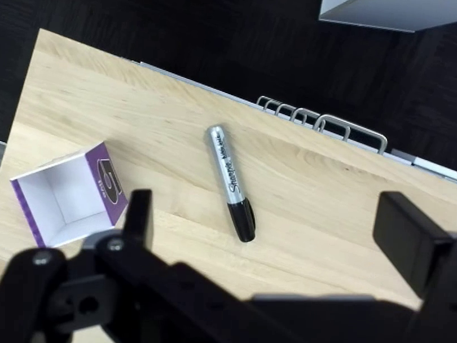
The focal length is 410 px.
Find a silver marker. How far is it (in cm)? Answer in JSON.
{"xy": [230, 179], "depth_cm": 46.0}
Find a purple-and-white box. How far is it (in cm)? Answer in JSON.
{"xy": [73, 193], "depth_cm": 48.6}
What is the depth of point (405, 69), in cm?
130.5
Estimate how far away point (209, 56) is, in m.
1.311
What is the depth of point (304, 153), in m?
0.475
